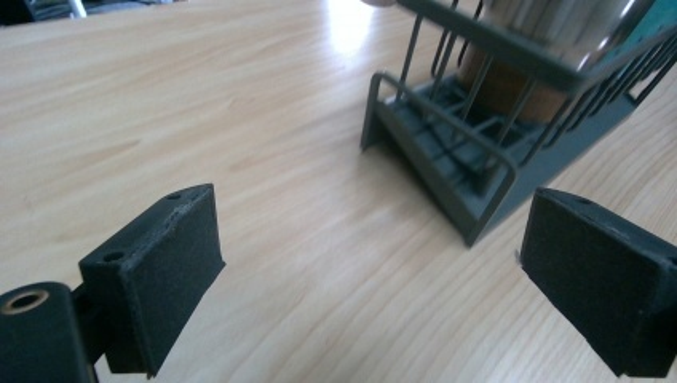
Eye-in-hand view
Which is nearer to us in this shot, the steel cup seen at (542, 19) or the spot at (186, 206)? The spot at (186, 206)
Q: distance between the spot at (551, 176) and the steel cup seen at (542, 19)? Approx. 10.1 centimeters
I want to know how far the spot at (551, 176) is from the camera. Approx. 21.6 centimeters
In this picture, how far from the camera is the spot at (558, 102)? Approx. 18.1 centimeters
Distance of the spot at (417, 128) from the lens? Approx. 19.8 centimeters
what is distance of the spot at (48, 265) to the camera Approx. 15.8 centimeters
